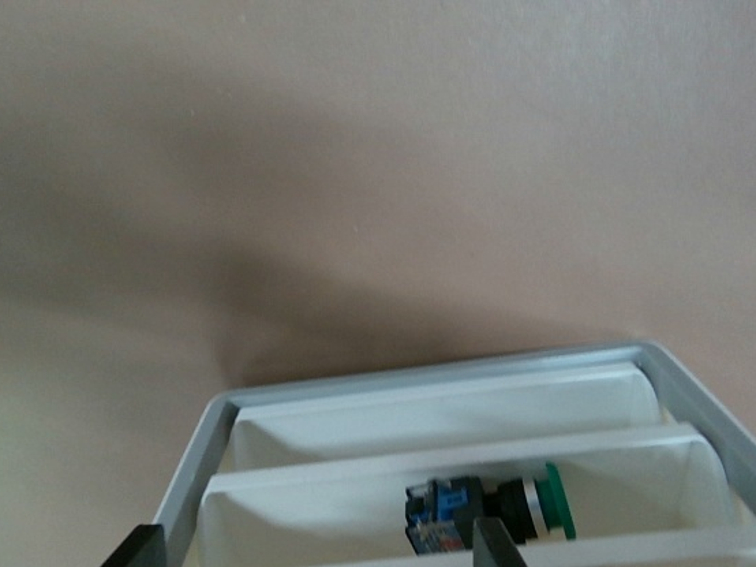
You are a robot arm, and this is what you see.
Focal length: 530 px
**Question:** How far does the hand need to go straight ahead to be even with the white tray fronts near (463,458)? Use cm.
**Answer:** 10 cm

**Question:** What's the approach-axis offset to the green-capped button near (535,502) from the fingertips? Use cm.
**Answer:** 8 cm

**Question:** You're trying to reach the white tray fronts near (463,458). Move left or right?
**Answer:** right

